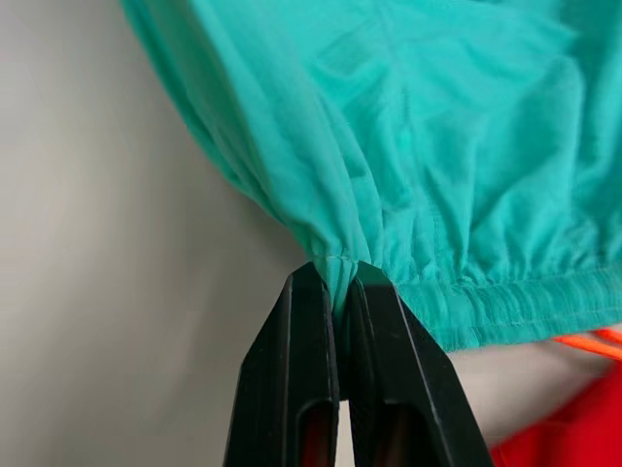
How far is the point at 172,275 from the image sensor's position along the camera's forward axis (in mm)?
143

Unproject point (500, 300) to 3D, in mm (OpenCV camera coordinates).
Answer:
(58, 21, 117)

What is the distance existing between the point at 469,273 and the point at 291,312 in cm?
7.3

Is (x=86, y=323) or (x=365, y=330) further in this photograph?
(x=86, y=323)

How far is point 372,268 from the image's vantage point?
80 millimetres

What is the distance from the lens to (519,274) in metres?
0.121

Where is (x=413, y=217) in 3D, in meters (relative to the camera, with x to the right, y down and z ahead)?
(0.031, -0.004, 0.116)

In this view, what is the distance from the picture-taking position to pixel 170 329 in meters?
0.136

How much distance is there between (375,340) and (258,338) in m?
0.020

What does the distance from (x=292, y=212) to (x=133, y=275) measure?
91mm

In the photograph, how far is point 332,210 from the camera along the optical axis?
3.17 inches

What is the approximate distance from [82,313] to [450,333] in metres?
0.125

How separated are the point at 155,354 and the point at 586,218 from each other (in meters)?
0.158

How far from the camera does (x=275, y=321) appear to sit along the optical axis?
0.069 m

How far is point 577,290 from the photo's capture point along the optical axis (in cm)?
12.1

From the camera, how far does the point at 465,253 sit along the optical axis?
11.8 centimetres

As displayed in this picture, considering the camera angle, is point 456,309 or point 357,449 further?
point 456,309

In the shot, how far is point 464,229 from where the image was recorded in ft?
0.391

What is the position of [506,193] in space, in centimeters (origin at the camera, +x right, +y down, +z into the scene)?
(6.6, -1.3, 12.7)

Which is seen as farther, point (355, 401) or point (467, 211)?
point (467, 211)
